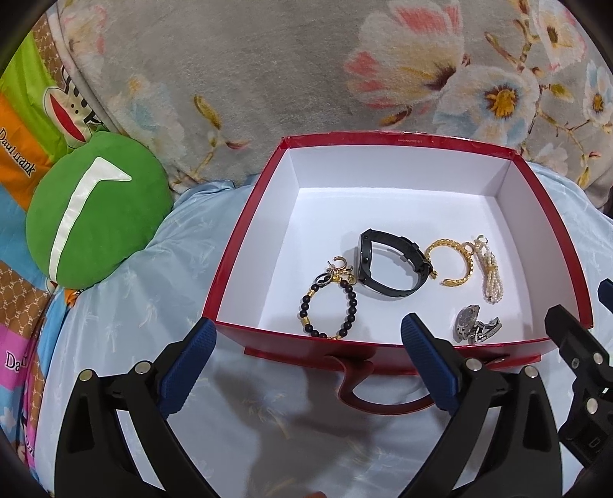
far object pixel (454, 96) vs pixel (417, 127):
Pixel (417, 127).
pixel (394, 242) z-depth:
0.235 m.
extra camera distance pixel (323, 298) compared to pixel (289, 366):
0.037 m.
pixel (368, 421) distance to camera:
0.154 m.
